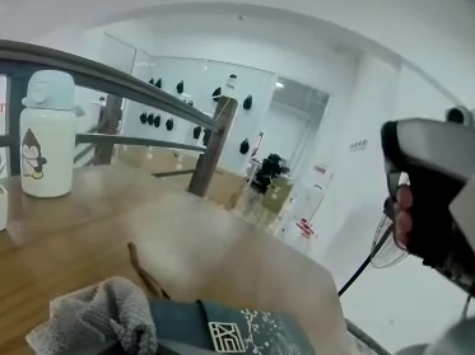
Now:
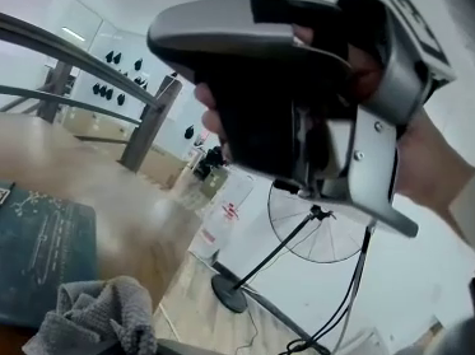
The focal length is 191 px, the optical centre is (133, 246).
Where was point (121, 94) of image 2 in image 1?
[169, 120]
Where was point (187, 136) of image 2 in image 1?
[243, 151]
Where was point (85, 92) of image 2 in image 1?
[135, 124]
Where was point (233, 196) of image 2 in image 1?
[304, 210]
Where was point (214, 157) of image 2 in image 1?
[271, 166]
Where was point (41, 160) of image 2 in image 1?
[189, 238]
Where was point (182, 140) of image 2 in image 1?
[239, 156]
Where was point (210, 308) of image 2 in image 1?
hidden
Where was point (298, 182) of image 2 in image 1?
moved
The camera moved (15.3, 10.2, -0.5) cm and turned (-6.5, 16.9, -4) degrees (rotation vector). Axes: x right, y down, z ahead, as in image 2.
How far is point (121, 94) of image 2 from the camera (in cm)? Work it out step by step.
In image 1: (169, 120)
Lens distortion: too large to triangulate
Estimated depth: about 315.3 cm
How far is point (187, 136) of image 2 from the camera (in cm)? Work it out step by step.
In image 1: (243, 151)
Lens distortion: too large to triangulate
Estimated depth: about 307.0 cm
